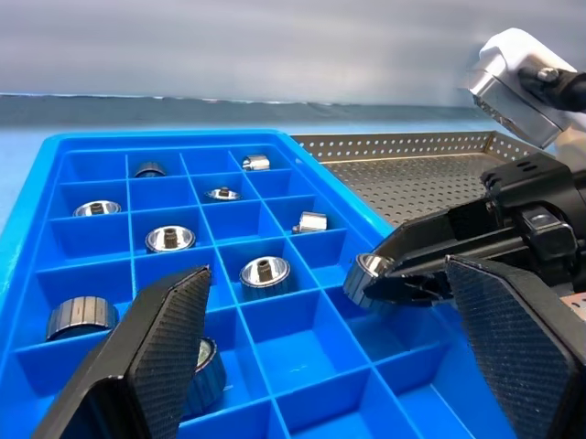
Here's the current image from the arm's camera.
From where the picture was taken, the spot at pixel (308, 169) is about 30.6 centimetres away.
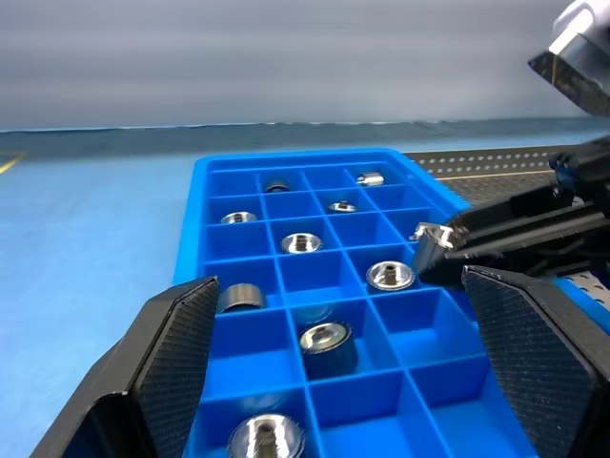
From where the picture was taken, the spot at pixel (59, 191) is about 40.5 centimetres away.
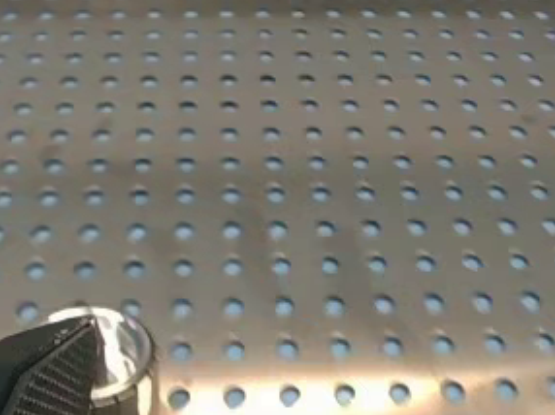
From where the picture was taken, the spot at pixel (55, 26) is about 33.1 centimetres away.
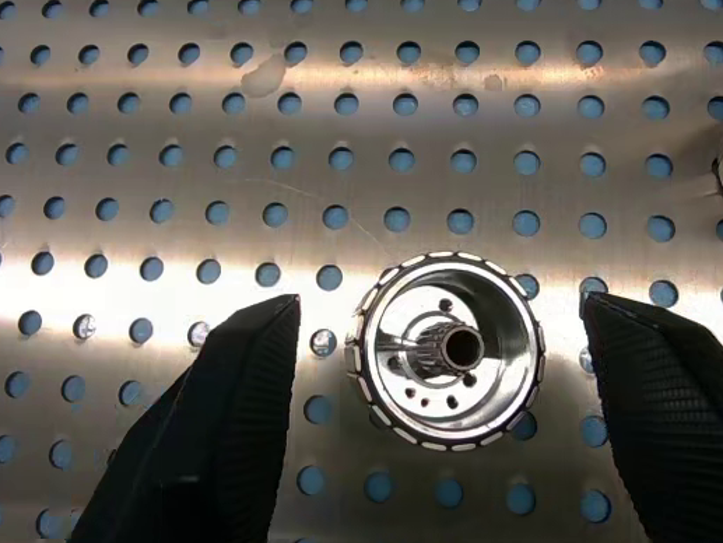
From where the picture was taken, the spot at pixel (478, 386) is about 13.6 centimetres away.
